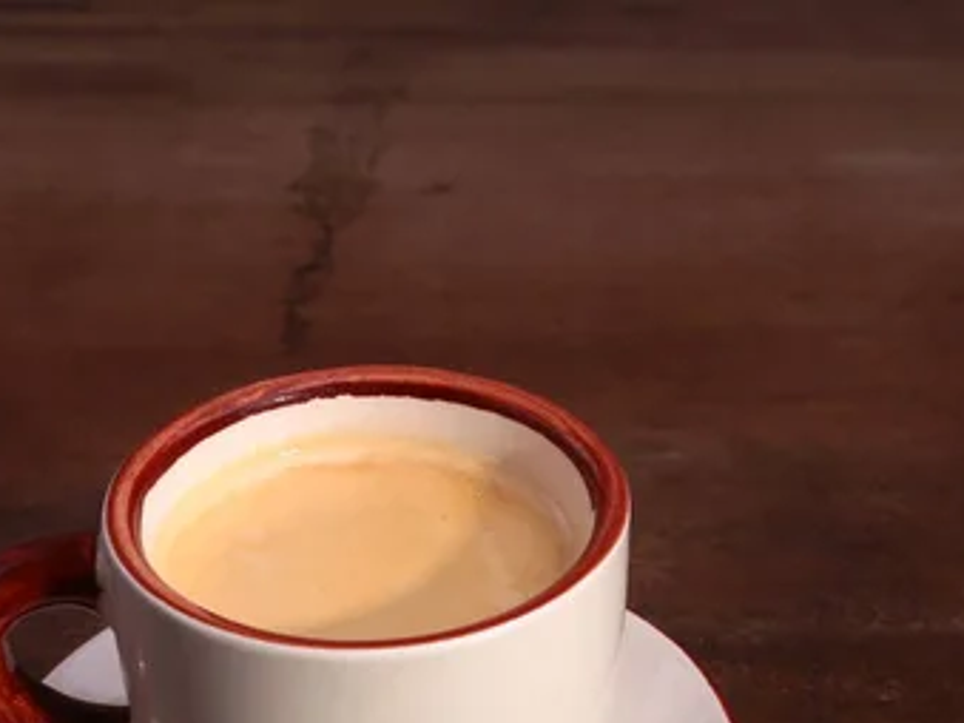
length of the espresso coffee: 7 centimeters.
real length of the red cup rim: 8 centimeters.
the red cup rim observed depth: 48 centimeters.
